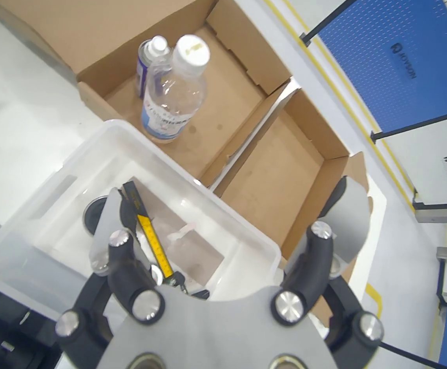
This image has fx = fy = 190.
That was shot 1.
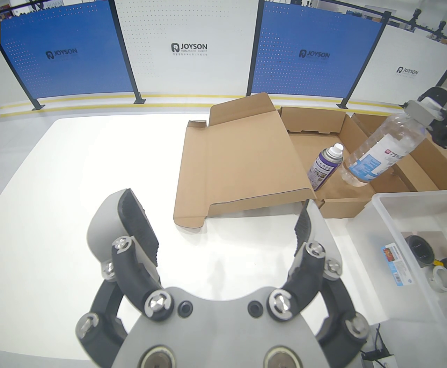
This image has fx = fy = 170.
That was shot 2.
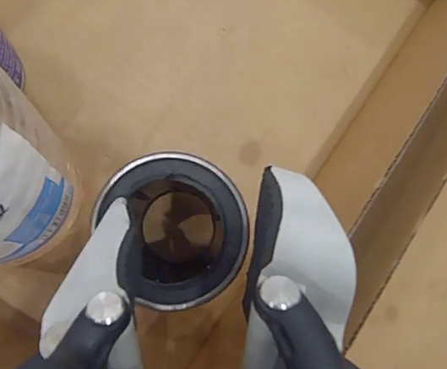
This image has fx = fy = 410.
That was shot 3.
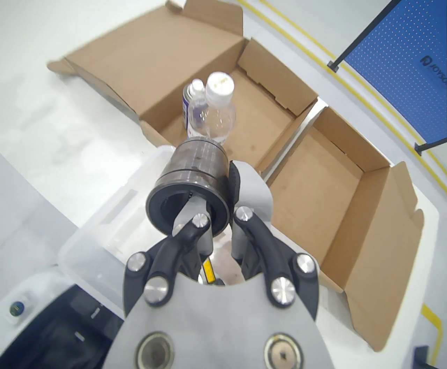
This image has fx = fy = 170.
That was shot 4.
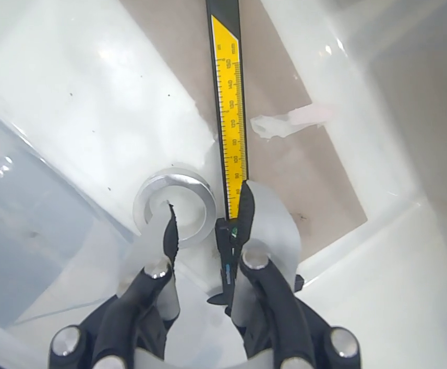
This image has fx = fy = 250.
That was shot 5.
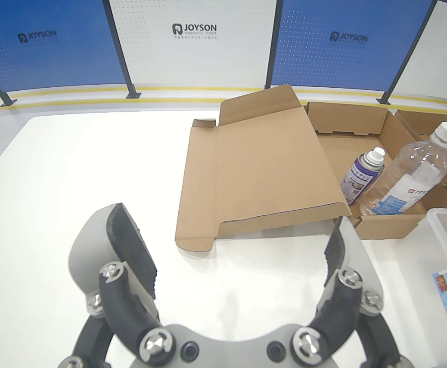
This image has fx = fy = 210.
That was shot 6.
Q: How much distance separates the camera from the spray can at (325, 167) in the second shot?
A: 0.328 meters, roughly.
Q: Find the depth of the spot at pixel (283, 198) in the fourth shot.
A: I'd estimate 0.360 meters.
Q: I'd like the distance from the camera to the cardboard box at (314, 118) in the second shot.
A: Somewhere near 0.482 meters.
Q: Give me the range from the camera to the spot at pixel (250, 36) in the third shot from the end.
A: Around 1.631 meters.
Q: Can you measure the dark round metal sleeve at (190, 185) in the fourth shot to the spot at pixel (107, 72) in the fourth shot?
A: The distance is about 0.366 meters.
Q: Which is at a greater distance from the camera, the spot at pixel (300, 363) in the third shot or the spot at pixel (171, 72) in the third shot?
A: Looks like the spot at pixel (171, 72) in the third shot.
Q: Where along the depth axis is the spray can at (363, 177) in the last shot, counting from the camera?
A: It's about 0.320 meters away.
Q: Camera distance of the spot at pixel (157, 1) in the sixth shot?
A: It's 1.780 meters away.
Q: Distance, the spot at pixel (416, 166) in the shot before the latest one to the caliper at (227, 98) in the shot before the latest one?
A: Roughly 0.139 meters.
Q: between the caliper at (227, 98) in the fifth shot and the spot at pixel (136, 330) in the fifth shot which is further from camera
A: That's the caliper at (227, 98) in the fifth shot.
